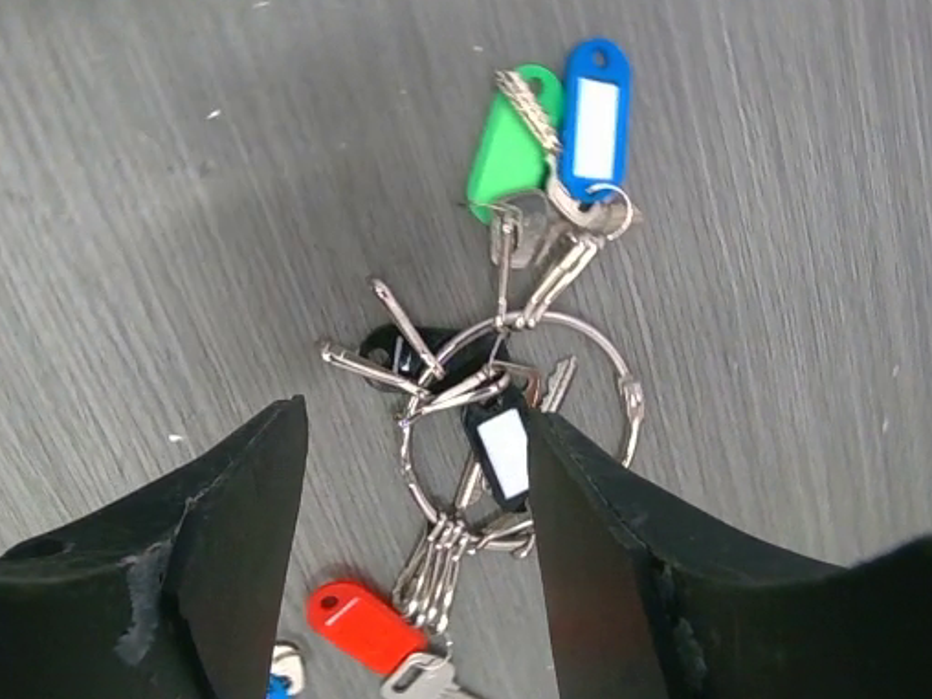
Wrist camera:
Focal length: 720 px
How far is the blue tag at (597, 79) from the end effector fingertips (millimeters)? approximately 128 millimeters
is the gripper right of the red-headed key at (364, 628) yes
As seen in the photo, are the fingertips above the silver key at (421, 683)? yes
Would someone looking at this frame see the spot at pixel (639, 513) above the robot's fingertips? no
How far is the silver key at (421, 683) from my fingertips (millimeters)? approximately 147 millimeters
